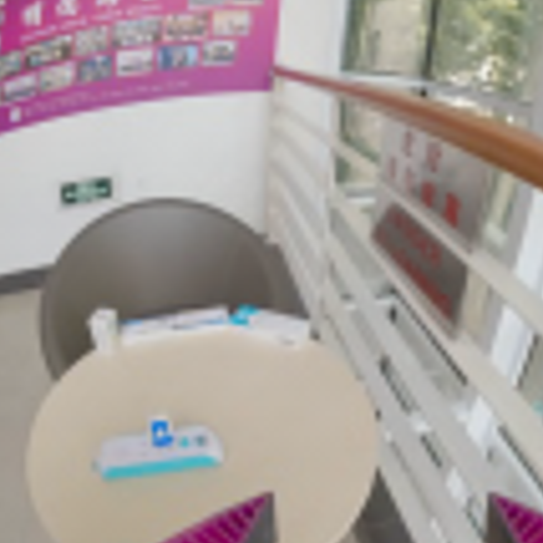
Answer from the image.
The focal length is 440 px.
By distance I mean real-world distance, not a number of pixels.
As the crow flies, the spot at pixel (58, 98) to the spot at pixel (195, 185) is 1.07 meters.
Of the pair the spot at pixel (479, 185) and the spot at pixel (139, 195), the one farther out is the spot at pixel (139, 195).
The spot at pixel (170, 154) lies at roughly 2.54 meters from the camera.
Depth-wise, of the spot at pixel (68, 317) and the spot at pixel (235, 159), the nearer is the spot at pixel (68, 317).
